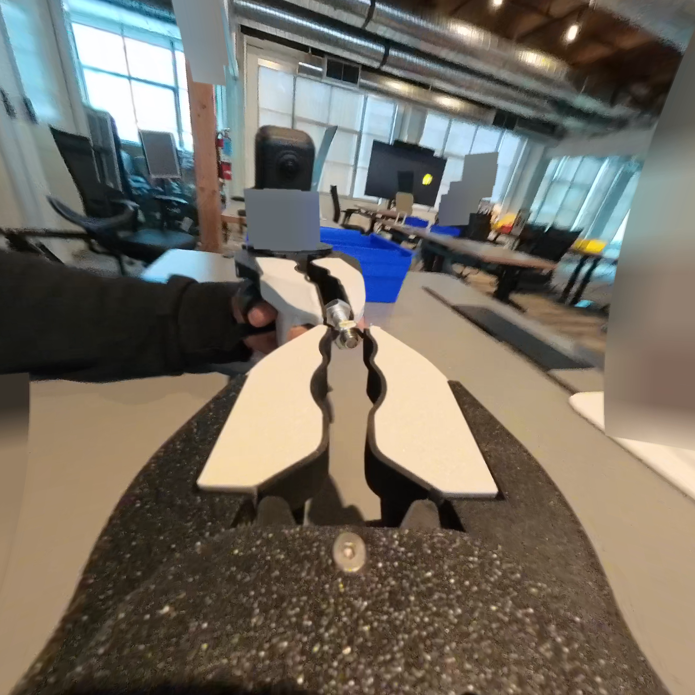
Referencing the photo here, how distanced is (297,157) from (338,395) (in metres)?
0.211

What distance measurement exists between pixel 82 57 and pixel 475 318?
6.629 meters

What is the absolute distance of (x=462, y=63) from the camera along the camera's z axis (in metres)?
4.188

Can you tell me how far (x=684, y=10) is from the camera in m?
2.303

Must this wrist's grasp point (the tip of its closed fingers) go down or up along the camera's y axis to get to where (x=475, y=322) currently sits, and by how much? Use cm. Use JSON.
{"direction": "up", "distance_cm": 3.8}

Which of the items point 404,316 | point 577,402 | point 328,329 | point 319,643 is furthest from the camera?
point 404,316

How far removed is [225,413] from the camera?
0.079 metres

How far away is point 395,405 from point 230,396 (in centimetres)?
4.8

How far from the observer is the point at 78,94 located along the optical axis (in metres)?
2.880

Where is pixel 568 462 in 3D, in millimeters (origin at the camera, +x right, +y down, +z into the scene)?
(200, 104, 264)

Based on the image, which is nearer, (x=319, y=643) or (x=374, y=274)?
(x=319, y=643)

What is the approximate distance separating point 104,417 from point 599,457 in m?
0.436

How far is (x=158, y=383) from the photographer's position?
276mm

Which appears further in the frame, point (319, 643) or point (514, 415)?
point (514, 415)

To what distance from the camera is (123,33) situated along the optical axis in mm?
4108

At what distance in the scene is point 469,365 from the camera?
40.0 cm

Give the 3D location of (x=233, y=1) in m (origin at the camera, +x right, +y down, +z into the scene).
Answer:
(-1.402, -4.251, 3.580)

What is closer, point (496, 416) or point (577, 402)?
point (496, 416)

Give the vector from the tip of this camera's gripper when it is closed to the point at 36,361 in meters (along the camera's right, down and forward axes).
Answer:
(-0.261, 0.022, 0.102)

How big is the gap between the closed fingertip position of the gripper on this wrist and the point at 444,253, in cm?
298.6

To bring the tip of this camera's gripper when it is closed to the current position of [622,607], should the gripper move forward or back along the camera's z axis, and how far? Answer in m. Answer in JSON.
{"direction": "forward", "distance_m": 0.024}

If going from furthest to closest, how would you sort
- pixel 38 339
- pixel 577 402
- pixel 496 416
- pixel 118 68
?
pixel 118 68
pixel 577 402
pixel 496 416
pixel 38 339

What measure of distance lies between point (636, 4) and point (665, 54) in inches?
94.04

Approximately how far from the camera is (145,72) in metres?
4.419

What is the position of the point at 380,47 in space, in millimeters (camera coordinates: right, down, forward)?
(471, -4308, 4188)

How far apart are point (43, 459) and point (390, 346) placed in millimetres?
246

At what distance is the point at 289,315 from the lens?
16.8cm
